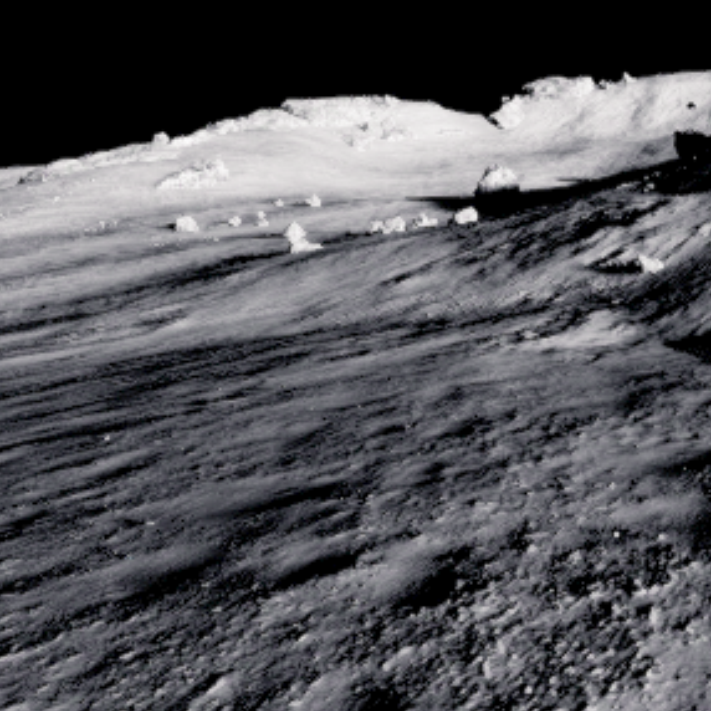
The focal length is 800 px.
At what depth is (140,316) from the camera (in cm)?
3086

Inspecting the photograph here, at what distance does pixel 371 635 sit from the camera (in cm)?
508

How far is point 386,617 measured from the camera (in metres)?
5.26

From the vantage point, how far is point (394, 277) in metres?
28.5

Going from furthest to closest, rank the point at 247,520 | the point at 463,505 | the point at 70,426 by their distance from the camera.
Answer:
1. the point at 70,426
2. the point at 247,520
3. the point at 463,505

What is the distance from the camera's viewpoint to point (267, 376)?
1588 centimetres

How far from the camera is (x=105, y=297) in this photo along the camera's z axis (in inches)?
1519

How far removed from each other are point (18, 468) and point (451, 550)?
7.13 meters

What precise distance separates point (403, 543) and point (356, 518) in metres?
0.87

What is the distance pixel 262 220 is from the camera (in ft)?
262

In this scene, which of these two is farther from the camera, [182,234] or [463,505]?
[182,234]

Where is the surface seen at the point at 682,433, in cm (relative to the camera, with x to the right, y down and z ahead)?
(358, 87, 828)

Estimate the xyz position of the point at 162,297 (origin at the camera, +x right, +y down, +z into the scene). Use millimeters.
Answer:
(-7633, -2535, 35375)

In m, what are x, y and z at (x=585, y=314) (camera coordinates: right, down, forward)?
(5.62, -0.99, 18.68)

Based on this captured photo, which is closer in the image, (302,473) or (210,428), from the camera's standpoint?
(302,473)

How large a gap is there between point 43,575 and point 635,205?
27.3 meters

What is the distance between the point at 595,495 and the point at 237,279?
30273 millimetres

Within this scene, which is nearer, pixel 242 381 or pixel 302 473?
pixel 302 473

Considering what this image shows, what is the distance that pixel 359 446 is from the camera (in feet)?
31.9

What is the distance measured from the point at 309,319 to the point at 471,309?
5.24 m

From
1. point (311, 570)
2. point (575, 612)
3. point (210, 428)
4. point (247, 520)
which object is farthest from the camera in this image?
point (210, 428)

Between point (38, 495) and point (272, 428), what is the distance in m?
2.85

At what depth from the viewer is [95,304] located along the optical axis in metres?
36.8
